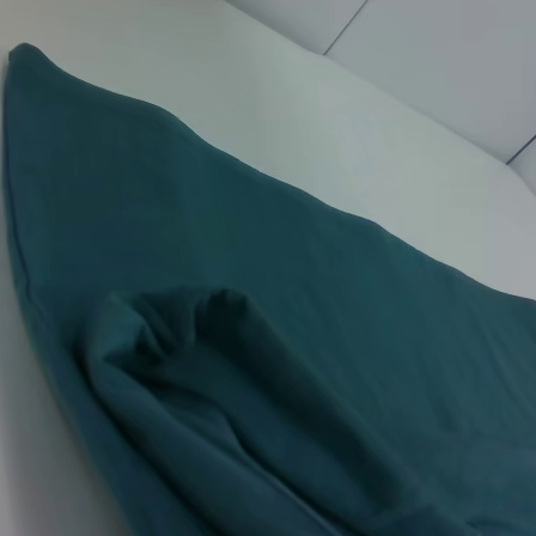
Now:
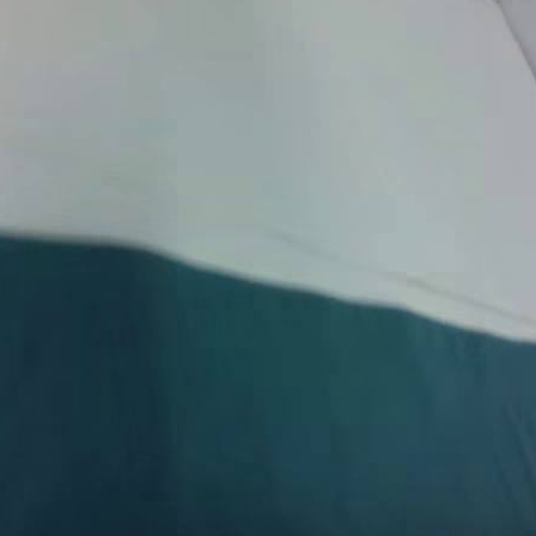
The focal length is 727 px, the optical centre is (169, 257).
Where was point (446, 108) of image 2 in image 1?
[489, 264]
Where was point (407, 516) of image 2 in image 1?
out of view
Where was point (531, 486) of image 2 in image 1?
out of view
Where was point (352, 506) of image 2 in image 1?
out of view
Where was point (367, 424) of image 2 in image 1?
out of view
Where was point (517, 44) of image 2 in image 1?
out of view
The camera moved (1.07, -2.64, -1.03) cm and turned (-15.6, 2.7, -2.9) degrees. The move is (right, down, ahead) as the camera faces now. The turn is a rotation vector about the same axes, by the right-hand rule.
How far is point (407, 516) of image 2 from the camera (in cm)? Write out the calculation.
In image 1: out of view, so can't triangulate
Depth ≈ 37.2 cm
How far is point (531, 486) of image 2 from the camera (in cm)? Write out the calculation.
In image 1: out of view, so can't triangulate
Depth ≈ 45.7 cm
